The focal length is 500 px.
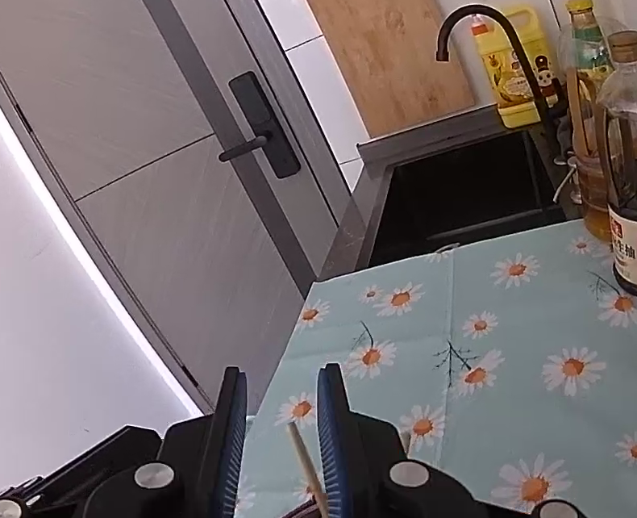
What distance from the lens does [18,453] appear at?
119.8cm

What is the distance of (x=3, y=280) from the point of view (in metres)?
1.293

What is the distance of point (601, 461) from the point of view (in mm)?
322

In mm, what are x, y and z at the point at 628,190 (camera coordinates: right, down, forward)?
(299, -65, 405)

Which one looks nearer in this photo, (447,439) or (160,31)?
(447,439)

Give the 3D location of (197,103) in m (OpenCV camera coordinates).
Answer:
(-0.304, -0.399, 1.201)

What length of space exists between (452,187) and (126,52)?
34.91 inches

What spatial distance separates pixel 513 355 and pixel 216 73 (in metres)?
0.981

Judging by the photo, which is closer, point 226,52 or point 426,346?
point 426,346

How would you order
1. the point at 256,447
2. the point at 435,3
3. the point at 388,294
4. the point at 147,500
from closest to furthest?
the point at 147,500 < the point at 256,447 < the point at 388,294 < the point at 435,3

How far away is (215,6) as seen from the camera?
104.3 centimetres

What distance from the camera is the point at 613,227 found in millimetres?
441

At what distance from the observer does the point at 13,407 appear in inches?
48.23

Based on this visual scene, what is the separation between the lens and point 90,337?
1.557 meters

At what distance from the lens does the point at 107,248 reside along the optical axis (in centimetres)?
154.8

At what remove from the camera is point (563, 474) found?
332 mm

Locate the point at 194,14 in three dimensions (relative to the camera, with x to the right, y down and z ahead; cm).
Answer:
(-28.8, -59.1, 106.4)

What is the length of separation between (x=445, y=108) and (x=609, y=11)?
525 mm

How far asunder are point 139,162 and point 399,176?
2.451 feet

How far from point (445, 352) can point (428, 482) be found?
1.510 feet

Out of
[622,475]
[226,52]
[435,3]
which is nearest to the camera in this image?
[622,475]

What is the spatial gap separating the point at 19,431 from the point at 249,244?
90.9cm

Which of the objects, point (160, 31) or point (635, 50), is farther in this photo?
point (160, 31)
